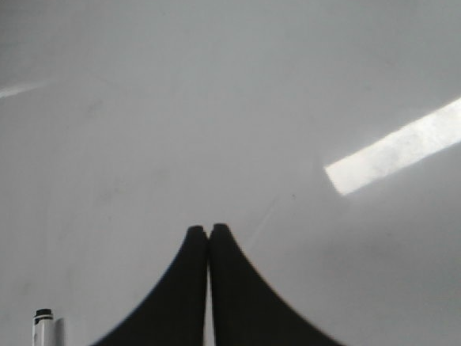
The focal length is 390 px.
Prompt: My fingers vs the point at (193, 85): how far apart, left to right? I need it in millimetres. Answer in JSON. Use signs: + is right.
Response: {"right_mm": -14}

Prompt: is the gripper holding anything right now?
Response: no, nothing can be seen in its grip.

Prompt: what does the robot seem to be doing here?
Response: not clear, maybe approaching a mostly empty surface

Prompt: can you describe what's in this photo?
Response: a mostly bare, pale grey surface fills the view, with a bright patch of light on the right side. the dark fingers of a gripper poke in at the bottom. near the lower left corner there's a small, thin whitish object with a dark tip, partly cut off.

